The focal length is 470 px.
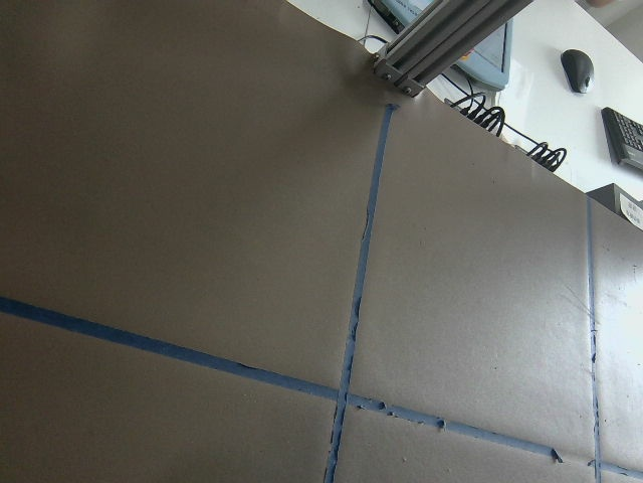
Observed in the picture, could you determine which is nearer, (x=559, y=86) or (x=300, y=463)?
(x=300, y=463)

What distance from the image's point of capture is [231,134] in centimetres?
44.4

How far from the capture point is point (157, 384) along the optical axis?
35.4 cm

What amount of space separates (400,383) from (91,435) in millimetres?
279

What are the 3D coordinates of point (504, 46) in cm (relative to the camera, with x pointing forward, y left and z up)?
(89.2, -34.9, 37.7)

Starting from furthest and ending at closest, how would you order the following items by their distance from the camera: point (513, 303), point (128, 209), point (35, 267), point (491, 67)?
point (491, 67)
point (513, 303)
point (128, 209)
point (35, 267)

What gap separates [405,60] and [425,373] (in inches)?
13.91

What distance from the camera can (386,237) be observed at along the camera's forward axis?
50.9cm

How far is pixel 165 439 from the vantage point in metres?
0.347

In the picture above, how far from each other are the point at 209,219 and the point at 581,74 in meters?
0.992

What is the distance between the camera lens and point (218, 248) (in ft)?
1.337

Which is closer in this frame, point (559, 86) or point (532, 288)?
point (532, 288)

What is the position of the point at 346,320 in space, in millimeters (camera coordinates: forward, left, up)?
(455, -23, -74)

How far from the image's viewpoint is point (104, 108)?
38.8 cm

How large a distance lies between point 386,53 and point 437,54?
59 millimetres

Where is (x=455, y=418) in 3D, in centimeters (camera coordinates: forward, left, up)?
(49.3, -14.1, -18.3)

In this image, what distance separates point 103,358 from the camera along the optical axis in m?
0.340

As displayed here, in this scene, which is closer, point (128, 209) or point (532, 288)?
point (128, 209)

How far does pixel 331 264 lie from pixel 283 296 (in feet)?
0.207

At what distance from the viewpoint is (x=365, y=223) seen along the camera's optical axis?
499 mm

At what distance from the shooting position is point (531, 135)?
894mm

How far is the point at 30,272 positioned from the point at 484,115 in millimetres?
653

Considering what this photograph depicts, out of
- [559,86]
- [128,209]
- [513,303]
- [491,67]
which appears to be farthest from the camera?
[559,86]
